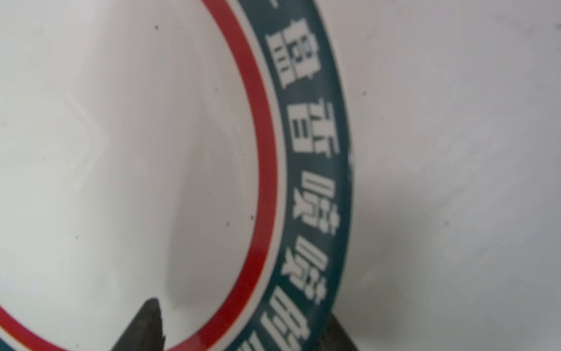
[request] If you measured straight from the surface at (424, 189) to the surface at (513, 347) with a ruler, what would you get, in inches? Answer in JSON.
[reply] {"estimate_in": 1.7}
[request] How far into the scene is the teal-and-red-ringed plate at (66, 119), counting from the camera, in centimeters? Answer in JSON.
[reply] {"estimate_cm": 9.0}
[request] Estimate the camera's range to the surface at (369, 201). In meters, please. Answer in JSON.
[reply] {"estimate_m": 0.091}
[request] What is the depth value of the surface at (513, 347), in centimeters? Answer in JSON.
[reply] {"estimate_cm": 9.7}
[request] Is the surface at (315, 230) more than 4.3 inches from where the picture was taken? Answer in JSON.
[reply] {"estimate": false}
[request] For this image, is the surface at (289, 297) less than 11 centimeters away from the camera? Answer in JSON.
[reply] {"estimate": true}
